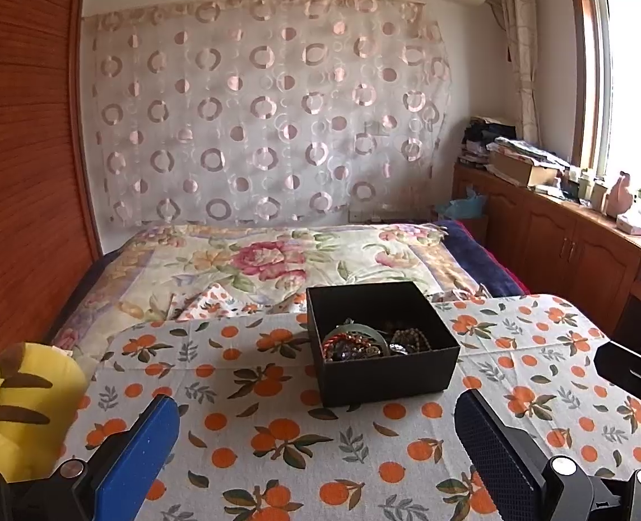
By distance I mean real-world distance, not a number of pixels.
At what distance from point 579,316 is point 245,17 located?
7.062ft

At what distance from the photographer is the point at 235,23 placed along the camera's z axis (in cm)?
166.4

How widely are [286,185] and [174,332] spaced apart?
1836 mm

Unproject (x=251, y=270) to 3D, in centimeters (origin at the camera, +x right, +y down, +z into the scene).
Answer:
(-23.4, 3.1, 115.2)

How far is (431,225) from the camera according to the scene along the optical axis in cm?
157.3

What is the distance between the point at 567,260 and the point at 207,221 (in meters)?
2.060

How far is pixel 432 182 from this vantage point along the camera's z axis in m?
2.245

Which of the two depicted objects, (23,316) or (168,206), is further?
(168,206)

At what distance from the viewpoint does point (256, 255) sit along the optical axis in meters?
1.248

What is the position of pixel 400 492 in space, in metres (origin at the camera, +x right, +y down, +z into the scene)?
(0.061, 0.172, 0.210)

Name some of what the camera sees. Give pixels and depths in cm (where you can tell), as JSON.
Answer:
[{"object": "black open box", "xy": [389, 374], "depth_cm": 28.2}, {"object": "yellow plush toy", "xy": [5, 422]}, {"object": "orange-print cloth", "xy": [296, 489], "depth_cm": 21.5}, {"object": "floral quilt", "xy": [285, 259], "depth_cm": 121.2}]

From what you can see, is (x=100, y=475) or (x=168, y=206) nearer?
(x=100, y=475)

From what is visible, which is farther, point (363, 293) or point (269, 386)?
point (363, 293)

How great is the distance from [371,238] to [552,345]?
1050 millimetres

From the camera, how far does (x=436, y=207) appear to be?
211.0cm

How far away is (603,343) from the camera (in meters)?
0.358

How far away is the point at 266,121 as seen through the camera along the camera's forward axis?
1.952 meters

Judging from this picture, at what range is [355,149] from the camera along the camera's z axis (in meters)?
2.108
